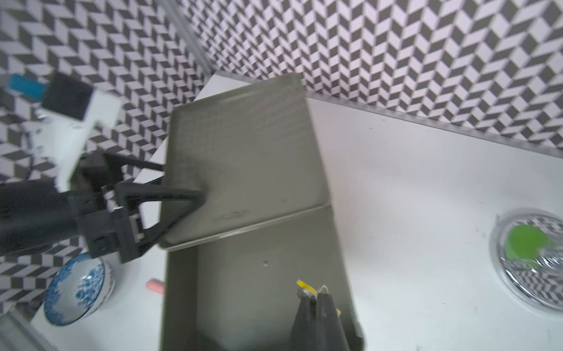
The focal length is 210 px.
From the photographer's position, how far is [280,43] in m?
0.50

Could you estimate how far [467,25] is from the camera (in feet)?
1.02

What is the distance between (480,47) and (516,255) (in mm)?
324

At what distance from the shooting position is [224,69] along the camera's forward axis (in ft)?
2.23

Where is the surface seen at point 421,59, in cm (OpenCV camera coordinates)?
(25.6, -19.8, 37.9)

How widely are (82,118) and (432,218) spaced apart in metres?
0.52

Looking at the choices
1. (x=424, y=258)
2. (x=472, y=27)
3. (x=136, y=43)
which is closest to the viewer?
(x=472, y=27)

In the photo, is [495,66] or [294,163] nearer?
[294,163]

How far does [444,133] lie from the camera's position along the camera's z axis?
459 mm

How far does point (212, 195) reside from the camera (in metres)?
0.27

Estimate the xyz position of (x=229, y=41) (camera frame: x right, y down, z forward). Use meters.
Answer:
(-0.134, -0.330, 0.574)

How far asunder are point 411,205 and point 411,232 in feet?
0.17

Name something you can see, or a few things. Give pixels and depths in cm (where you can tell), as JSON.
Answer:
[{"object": "yellow-tagged key", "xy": [303, 285]}, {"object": "cabinet", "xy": [246, 154], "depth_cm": 28.1}, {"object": "open drawer", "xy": [239, 296]}]

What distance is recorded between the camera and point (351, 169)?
0.47m

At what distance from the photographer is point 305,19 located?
42.6 cm

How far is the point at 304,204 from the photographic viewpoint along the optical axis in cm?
23.3

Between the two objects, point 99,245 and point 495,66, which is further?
point 495,66

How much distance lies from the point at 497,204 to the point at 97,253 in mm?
606
